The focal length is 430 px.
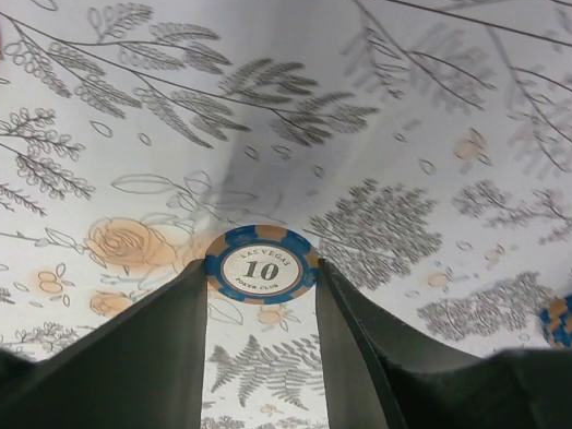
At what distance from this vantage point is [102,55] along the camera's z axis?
0.382ft

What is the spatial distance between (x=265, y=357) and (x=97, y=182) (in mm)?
135

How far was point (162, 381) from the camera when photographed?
0.312 ft

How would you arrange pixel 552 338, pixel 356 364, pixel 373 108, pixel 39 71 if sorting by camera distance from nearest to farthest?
pixel 356 364, pixel 39 71, pixel 373 108, pixel 552 338

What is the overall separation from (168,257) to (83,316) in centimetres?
5.6

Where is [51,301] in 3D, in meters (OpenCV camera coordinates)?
(-0.102, 0.038, 0.180)

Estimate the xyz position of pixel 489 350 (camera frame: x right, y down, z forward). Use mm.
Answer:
(119, 80, 253)

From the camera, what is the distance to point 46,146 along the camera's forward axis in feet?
0.434

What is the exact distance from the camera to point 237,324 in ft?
0.679

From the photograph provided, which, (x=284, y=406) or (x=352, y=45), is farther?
(x=284, y=406)

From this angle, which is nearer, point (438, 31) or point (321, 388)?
point (438, 31)

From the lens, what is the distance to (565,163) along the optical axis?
0.163m

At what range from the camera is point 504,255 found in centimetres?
19.5

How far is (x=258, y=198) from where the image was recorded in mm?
157

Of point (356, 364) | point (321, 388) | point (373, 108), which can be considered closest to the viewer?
point (356, 364)

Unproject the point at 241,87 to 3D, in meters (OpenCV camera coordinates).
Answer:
(-0.013, -0.038, 0.128)

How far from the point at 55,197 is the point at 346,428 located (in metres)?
0.119

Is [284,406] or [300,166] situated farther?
[284,406]

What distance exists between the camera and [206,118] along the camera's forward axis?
0.133m

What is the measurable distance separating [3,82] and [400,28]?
113mm

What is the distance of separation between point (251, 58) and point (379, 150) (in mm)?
55

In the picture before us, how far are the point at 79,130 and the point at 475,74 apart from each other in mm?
124

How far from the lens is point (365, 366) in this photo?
7.7cm
